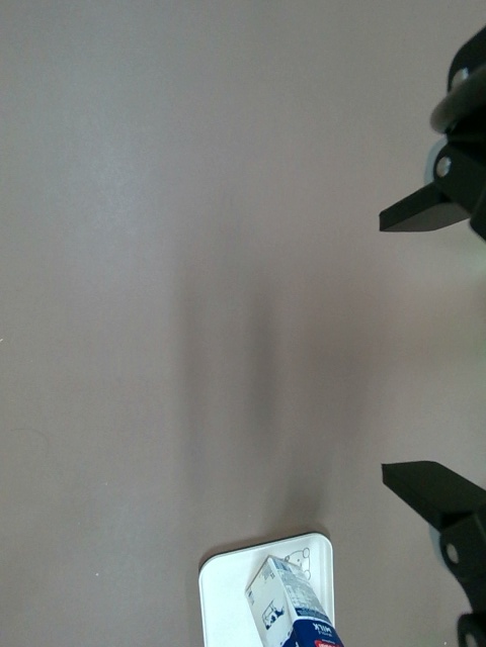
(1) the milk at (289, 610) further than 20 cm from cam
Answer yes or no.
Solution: Yes.
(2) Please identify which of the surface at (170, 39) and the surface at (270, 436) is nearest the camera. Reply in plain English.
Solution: That's the surface at (170, 39).
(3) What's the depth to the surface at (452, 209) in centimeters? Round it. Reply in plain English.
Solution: The surface at (452, 209) sits about 12 cm away.
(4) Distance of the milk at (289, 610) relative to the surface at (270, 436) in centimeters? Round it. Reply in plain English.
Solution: Best guess: 23 cm.
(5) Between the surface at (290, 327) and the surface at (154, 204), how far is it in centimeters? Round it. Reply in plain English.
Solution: About 25 cm, straight-line.
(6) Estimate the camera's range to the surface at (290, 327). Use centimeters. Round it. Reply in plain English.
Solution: Approximately 58 cm.
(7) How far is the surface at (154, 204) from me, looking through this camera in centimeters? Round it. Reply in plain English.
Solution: It's about 51 cm away.
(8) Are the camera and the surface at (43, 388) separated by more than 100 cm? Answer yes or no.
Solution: No.
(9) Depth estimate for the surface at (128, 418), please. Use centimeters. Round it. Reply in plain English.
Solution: I'd estimate 54 cm.
